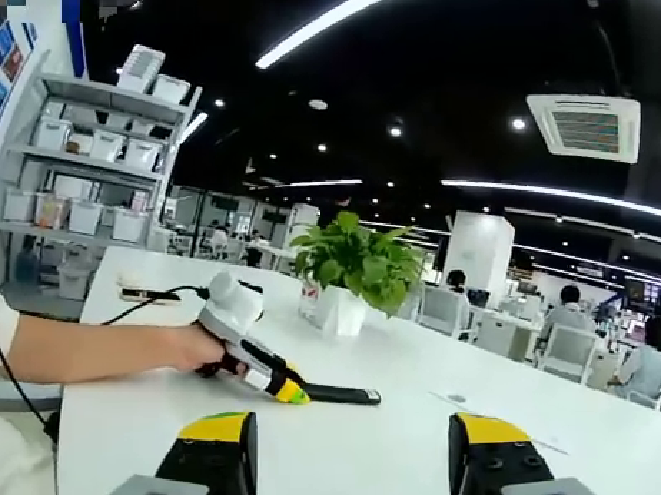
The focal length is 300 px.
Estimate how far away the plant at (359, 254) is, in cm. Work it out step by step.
Real size ~ 33.2 cm
Opposite edges: (308, 233), (419, 279)
Size in pixels = sqrt((419 - 308)**2 + (279 - 233)**2) = 120 px
Depth = focal length * real size / size in pixels = 300 * 33.2 / 120 = 83.0 cm
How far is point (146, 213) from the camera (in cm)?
193.2
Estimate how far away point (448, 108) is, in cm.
277.8
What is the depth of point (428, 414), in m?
0.434
